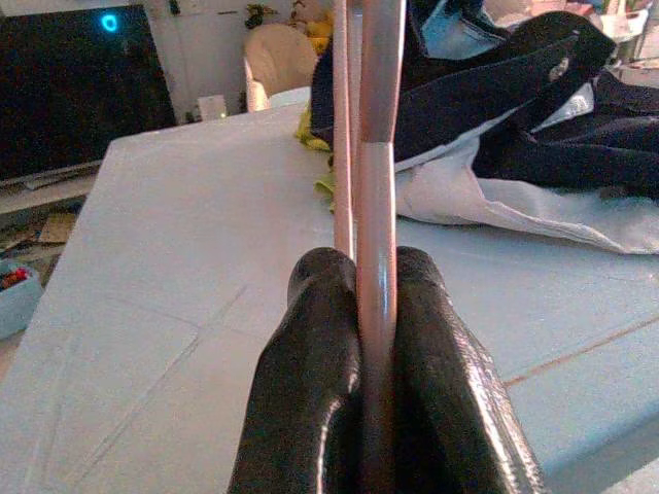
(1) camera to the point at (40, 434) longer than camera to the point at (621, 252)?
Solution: No.
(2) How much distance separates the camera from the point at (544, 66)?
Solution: Roughly 252 millimetres.
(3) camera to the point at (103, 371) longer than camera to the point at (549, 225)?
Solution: No.
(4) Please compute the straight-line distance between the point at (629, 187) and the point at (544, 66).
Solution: Roughly 98 millimetres.
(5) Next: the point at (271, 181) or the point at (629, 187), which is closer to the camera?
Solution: The point at (629, 187).
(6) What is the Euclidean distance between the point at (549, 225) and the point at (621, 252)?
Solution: Roughly 42 millimetres.
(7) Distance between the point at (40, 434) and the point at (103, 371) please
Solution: Roughly 36 millimetres.
